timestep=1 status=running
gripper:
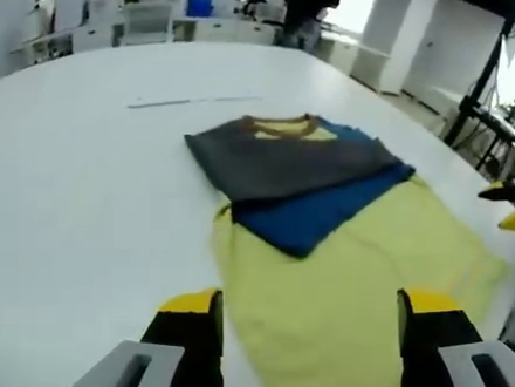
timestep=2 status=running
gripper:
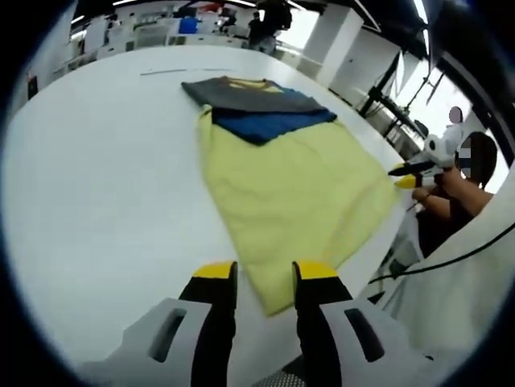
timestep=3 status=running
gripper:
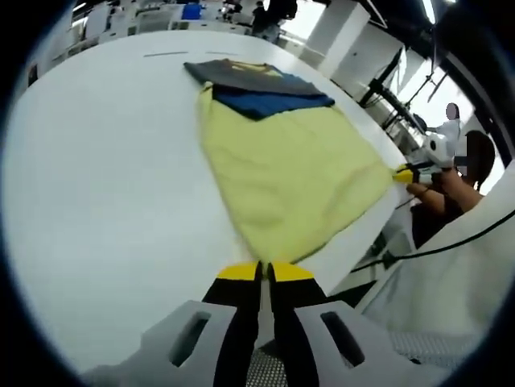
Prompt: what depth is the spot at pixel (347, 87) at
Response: Around 3.74 meters.

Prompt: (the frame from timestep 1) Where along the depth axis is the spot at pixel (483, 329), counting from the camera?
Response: About 0.16 meters from the camera.

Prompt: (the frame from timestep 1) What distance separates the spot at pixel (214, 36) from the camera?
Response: The depth is 1.93 meters.

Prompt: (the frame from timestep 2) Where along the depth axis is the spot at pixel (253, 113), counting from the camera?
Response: It's about 0.26 meters away.

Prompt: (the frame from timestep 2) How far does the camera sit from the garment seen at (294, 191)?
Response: Its depth is about 0.19 meters.

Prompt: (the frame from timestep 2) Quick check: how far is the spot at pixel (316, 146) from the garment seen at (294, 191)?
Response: Somewhere around 0.12 meters.

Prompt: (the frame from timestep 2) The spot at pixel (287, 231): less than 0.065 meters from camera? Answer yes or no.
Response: No.

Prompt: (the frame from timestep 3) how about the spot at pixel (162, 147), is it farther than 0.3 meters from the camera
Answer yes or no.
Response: No.

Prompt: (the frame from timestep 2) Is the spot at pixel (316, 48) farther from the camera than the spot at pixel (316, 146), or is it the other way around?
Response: The spot at pixel (316, 48), by depth.

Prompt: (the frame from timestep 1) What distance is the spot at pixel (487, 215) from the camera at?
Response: Close to 0.32 meters.

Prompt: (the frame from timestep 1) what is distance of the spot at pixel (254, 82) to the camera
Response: Roughly 0.55 meters.

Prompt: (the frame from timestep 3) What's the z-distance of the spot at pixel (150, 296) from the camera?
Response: It's about 0.08 meters away.

